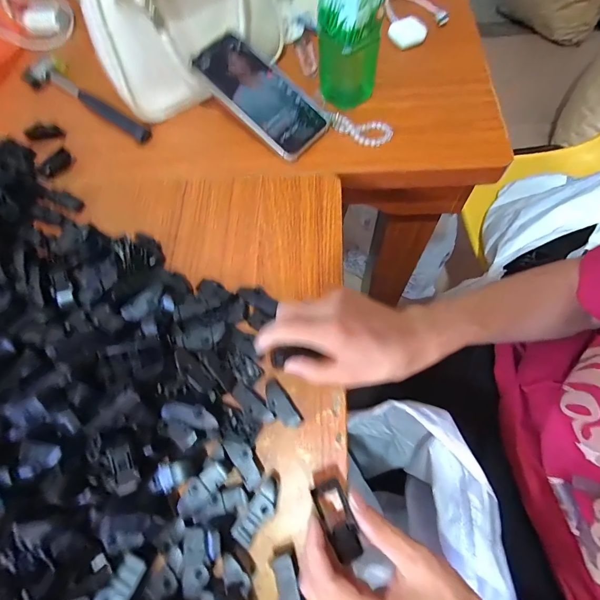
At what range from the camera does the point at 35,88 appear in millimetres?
493

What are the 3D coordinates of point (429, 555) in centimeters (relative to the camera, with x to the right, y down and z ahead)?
(8.3, 16.4, 21.9)

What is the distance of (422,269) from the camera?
0.848 metres

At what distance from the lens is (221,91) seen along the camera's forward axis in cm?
40.6

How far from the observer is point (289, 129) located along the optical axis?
417mm

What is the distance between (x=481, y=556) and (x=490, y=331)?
0.191 meters

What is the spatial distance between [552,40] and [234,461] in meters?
1.764

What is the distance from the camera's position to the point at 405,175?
40.9 centimetres

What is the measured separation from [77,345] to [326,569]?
0.849 ft

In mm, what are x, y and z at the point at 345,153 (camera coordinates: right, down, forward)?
(55, -178, 417)

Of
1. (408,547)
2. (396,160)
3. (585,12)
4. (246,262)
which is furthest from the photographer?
(585,12)

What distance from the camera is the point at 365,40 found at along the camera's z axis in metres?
0.372

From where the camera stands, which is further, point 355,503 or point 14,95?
point 14,95

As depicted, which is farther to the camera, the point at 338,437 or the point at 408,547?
the point at 338,437

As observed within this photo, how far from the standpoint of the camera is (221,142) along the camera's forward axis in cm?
44.4

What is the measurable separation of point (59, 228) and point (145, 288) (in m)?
0.164

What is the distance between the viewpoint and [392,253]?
0.628 metres

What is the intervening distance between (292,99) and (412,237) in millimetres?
290

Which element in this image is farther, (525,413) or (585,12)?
(585,12)

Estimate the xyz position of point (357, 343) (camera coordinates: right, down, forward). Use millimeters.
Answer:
(43, 32, 256)

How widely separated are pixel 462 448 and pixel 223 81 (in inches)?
18.33

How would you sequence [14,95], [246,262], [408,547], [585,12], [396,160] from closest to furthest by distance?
[408,547]
[246,262]
[396,160]
[14,95]
[585,12]

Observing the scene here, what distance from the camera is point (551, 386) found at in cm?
31.8
